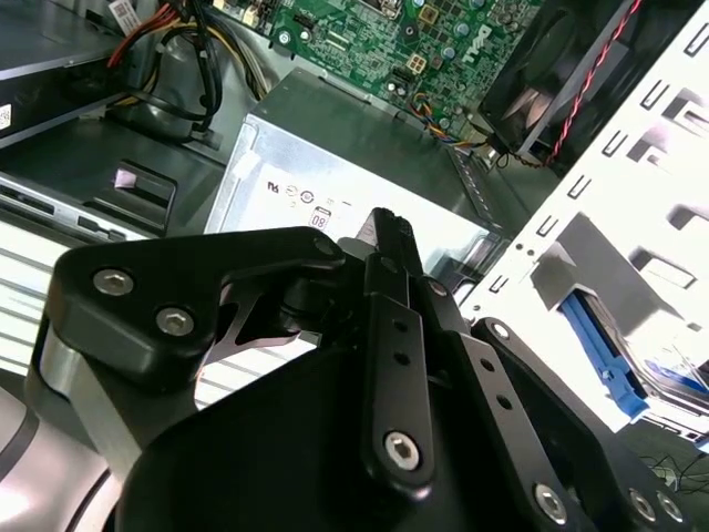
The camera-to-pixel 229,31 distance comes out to 12 inches.
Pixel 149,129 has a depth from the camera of 14 inches.
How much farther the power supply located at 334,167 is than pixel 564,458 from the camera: 5 inches.
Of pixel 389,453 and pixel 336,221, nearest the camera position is pixel 389,453.
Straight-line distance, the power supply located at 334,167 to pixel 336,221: 1 inch.
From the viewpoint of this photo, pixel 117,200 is 9 inches away.
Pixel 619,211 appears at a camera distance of 15 inches.
